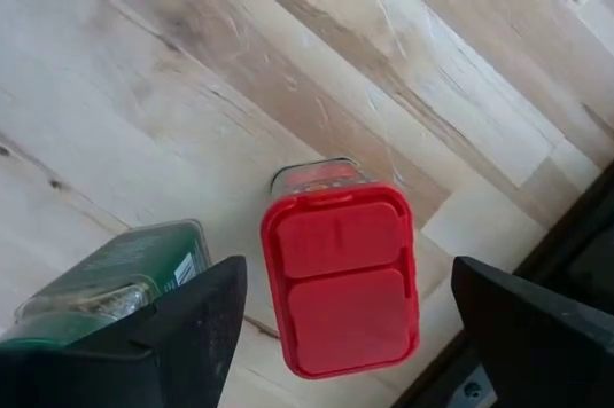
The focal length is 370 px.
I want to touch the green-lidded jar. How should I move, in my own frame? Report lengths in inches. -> It needs 3.0 inches left, 0.4 inches down and 0.4 inches forward.
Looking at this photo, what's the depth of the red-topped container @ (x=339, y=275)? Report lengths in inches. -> Roughly 4.6 inches.
